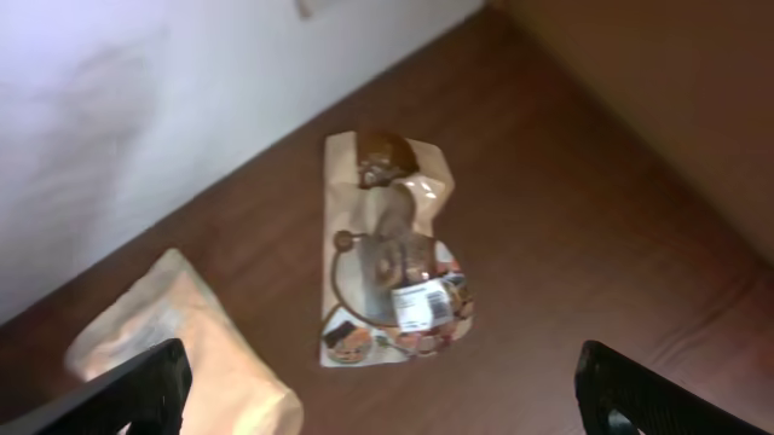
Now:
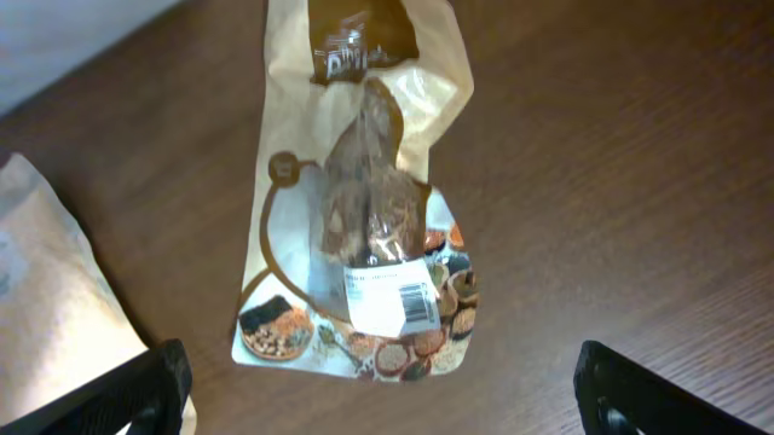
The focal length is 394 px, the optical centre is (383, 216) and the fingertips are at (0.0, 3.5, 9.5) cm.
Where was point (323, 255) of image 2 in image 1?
[375, 289]
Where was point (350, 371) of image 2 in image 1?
[400, 358]
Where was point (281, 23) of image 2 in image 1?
[337, 157]
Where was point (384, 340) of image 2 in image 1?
[421, 333]
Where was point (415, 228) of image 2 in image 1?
[431, 262]
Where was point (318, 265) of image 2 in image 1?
[372, 297]
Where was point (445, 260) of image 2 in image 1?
[451, 279]
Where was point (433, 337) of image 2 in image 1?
[450, 325]
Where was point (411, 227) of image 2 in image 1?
[429, 262]
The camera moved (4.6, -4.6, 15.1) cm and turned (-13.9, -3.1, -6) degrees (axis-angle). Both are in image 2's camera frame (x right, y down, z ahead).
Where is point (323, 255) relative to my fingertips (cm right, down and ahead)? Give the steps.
In image 1: (375, 289)
Lens distortion: small
Corrected for the turn = (375, 289) rotated by (13.9, 3.1, 6) degrees = (394, 193)
Parallax in x = 394 − 323 = 71 px
Pixels from centre = 394 − 383 = 11 px
Depth = (focal length × move right − pixels from centre × move ahead) / parallax = (394 × 4.6 − 11 × 15.1) / 71 = (1812.4 − 166.1) / 71 = 1646.3 / 71 = 23.2 cm
Right of the camera = (x − centre x) × depth / focal length = (323 − 383) × 23.2 / 394 = -3.5 cm
Down from the camera = (y − centre y) × depth / focal length = (255 − 216) × 23.2 / 394 = 2.3 cm
From the fingertips = (right, down, depth) − fingertips = (-3.5, 2.3, 23.2) − (0.0, 3.5, 9.5) = (-3.5, -1.2, 13.7) cm
Would closing now pinch that exact spot? no
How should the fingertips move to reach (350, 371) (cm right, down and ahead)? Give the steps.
In image 1: (400, 358)
Lens distortion: small
Corrected for the turn = (400, 358) rotated by (13.9, 3.1, 6) degrees = (411, 259)
Parallax in y = 259 − 371 = -112 px
Pixels from centre = 259 − 216 = 43 px
Depth = (focal length × move down − pixels from centre × move ahead) / parallax = (394 × (-4.6) − 43 × 15.1) / (-112) = (-1812.4 − 649.3) / (-112) = -2461.7 / (-112) = 22.0 cm
Right of the camera = (x − centre x) × depth / focal length = (350 − 383) × 22.0 / 394 = -1.8 cm
Down from the camera = (y − centre y) × depth / focal length = (371 − 216) × 22.0 / 394 = 8.7 cm
From the fingertips = (right, down, depth) − fingertips = (-1.8, 8.7, 22.0) − (0.0, 3.5, 9.5) = (-1.8, 5.2, 12.5) cm
Would closing now pinch that exact spot? no
